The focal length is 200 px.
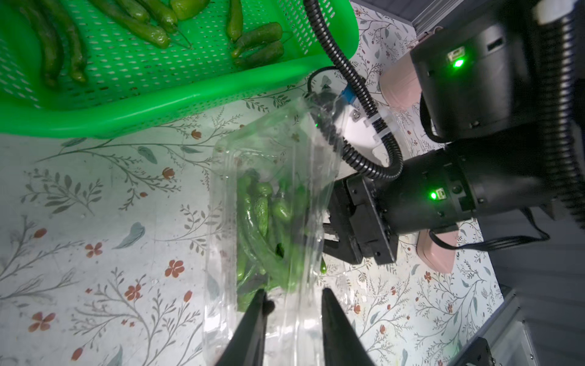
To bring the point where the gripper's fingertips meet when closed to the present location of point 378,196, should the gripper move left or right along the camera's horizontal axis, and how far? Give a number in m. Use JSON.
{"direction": "right", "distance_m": 0.071}

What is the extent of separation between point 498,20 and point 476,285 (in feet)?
1.764

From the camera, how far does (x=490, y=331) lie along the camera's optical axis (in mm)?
431

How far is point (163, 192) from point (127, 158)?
0.047 meters

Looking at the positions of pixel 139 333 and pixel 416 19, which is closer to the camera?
pixel 139 333

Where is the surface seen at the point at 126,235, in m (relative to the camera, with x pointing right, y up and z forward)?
(-0.157, -0.047, 0.195)

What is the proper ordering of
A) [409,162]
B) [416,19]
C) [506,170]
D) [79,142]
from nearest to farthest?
[506,170]
[409,162]
[79,142]
[416,19]

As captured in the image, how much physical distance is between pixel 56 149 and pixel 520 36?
33.8 centimetres

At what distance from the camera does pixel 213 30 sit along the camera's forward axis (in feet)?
0.914

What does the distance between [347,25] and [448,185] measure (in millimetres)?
242

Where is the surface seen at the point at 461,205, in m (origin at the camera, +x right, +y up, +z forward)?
(0.119, -0.015, 0.143)

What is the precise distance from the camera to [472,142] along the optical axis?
13.5cm

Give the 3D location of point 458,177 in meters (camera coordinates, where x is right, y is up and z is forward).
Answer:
(0.116, 0.003, 0.142)

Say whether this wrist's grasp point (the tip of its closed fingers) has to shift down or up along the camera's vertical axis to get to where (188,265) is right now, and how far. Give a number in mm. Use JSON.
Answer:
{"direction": "down", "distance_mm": 30}

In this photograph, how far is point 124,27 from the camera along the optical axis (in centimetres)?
22.2

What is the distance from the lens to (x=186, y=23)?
262 mm

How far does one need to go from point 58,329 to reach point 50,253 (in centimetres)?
5.7

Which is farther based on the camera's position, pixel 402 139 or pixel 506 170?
pixel 402 139

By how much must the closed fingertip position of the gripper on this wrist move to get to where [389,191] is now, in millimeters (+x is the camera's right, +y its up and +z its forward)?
(78, 43, 69)

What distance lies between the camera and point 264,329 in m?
0.089

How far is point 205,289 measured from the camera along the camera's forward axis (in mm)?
214

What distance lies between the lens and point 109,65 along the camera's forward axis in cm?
21.4

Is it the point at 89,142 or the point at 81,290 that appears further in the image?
the point at 89,142

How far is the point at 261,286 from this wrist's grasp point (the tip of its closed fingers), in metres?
0.123

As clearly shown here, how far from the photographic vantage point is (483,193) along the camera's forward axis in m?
0.134

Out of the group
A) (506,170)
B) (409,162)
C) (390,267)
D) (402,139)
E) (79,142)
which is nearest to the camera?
(506,170)
